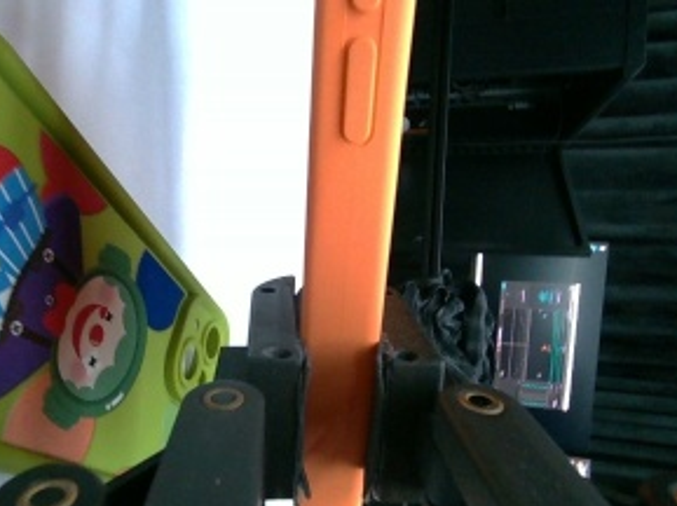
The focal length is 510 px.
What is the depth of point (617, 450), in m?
2.412
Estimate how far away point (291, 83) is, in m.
0.326
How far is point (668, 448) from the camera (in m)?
2.363
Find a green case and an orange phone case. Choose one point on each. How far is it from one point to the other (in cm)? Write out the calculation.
Green case: pixel (1, 324), depth: about 10.3 cm
Orange phone case: pixel (364, 33), depth: about 6.7 cm
Difference in the image plane: about 7.9 cm
Depth difference = 10.3 - 6.7 = 3.6 cm
Distance = sqrt(difference in the image plane^2 + depth difference^2) = sqrt(7.9^2 + 3.6^2) = 8.7 cm
